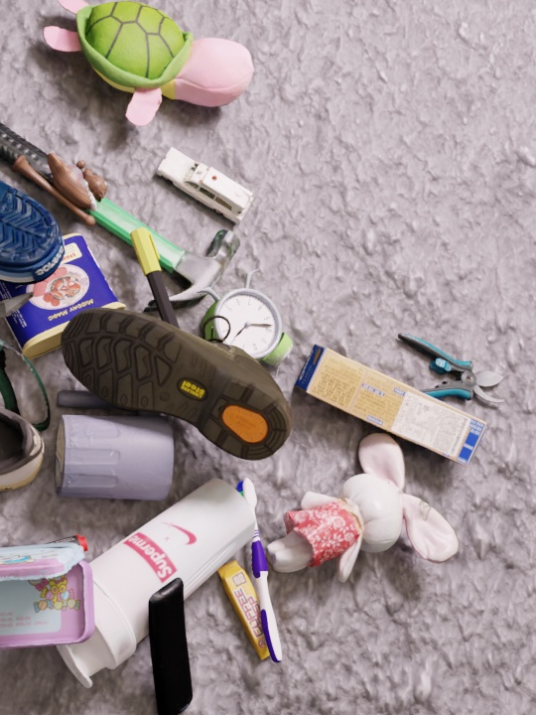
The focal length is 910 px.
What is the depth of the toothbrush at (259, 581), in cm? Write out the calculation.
Opposite edges: (244, 478), (275, 662)
Physical span across the view ~ 18.8 cm
Span in pixels = sqrt((275 - 244)**2 + (662 - 478)**2) = 187 px
Depth = focal length * physical span / span in pixels = 910 * 18.8 / 187 = 91.5 cm
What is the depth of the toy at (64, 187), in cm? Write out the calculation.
Opposite edges: (14, 161), (95, 222)
Physical span across the view ~ 10.6 cm
Span in pixels = sqrt((95 - 14)**2 + (222 - 161)**2) = 101 px
Depth = focal length * physical span / span in pixels = 910 * 10.6 / 101 = 95.5 cm
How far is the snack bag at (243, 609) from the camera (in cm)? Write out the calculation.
Opposite edges: (227, 562), (269, 656)
Physical span across the view ~ 10.4 cm
Span in pixels = sqrt((269 - 227)**2 + (656 - 562)**2) = 103 px
Depth = focal length * physical span / span in pixels = 910 * 10.4 / 103 = 91.9 cm
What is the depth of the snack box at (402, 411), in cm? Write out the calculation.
Opposite edges: (304, 365), (476, 446)
Physical span across the view ~ 21.0 cm
Span in pixels = sqrt((476 - 304)**2 + (446 - 365)**2) = 190 px
Depth = focal length * physical span / span in pixels = 910 * 21.0 / 190 = 100.6 cm
